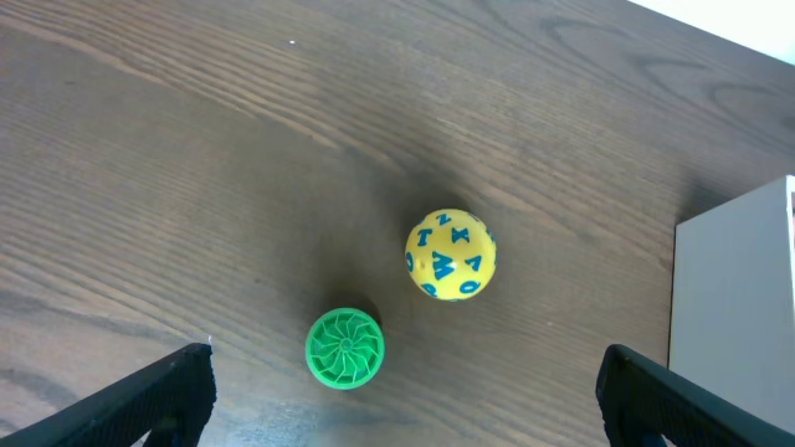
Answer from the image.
> Relative to the gripper's fingertips, what are the x, y and z of the yellow ball? Camera axes x right, y down, z forward; units centimetres.
[3.3, -1.9, 16.6]
> Relative to the gripper's fingertips, what are the x, y and z of the green ribbed disc? Camera axes x right, y down, z forward; units centimetres.
[-3.5, 4.0, 16.9]
